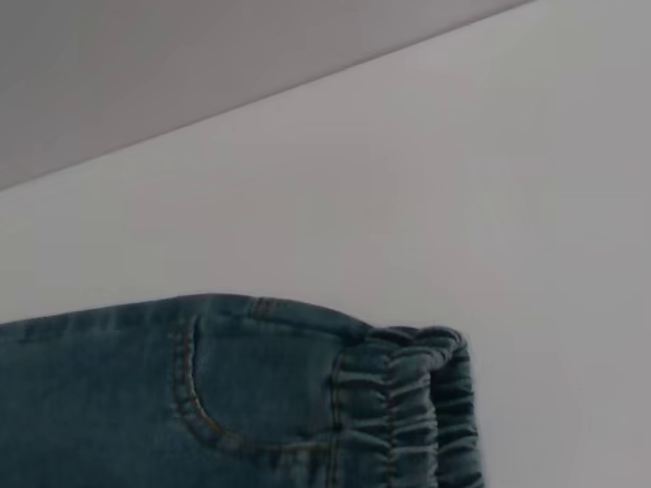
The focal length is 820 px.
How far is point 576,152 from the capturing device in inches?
15.49

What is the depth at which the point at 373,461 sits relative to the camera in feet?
1.065

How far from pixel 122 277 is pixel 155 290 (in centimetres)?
2.5

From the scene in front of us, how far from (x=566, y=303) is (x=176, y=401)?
0.178 meters

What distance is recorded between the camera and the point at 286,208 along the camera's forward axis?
43.6 centimetres

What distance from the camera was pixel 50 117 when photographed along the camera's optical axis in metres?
0.474

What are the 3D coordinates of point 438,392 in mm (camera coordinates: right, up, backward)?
(47, -62, -348)

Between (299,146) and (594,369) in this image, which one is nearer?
(594,369)

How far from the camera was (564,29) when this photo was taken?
44.4 centimetres

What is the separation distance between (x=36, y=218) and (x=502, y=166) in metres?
0.281

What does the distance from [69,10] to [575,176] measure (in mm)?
260

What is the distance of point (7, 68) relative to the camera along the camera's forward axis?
43.6cm

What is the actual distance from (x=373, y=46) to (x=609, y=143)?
0.148 metres

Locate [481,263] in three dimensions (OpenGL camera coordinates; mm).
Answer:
(71, -9, -376)

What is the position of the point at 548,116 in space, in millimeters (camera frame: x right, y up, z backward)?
(111, 64, -413)

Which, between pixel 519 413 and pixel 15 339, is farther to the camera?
pixel 15 339

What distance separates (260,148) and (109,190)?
98mm

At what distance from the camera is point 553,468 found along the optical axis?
0.315 meters

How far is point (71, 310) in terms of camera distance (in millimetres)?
444

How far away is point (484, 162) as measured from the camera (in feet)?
1.341
